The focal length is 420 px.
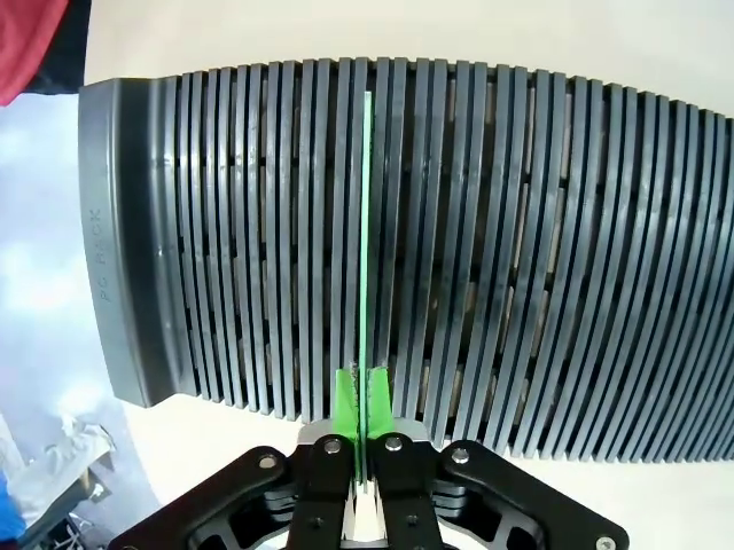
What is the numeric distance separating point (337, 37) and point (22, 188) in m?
1.83

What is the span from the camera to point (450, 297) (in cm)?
17.1

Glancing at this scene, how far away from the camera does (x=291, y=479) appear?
97 mm

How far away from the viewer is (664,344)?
0.16m

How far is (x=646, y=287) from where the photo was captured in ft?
0.50

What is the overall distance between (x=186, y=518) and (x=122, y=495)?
242.0 centimetres

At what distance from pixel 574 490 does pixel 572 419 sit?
6.7 cm

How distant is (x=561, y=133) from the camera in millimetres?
141

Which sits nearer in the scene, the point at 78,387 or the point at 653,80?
the point at 653,80

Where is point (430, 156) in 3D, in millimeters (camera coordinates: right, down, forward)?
(25, -49, 156)

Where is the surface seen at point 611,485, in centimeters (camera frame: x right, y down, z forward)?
(14.5, 12.1, 19.5)

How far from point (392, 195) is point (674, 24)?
0.16 metres

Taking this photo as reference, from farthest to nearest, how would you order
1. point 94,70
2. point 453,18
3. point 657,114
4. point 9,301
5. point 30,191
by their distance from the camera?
point 9,301 > point 30,191 > point 94,70 > point 453,18 > point 657,114

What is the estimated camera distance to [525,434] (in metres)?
0.18

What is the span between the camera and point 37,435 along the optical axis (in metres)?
1.85

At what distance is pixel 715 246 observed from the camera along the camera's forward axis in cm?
13.7

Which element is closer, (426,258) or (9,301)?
(426,258)

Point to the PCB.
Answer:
(365,229)
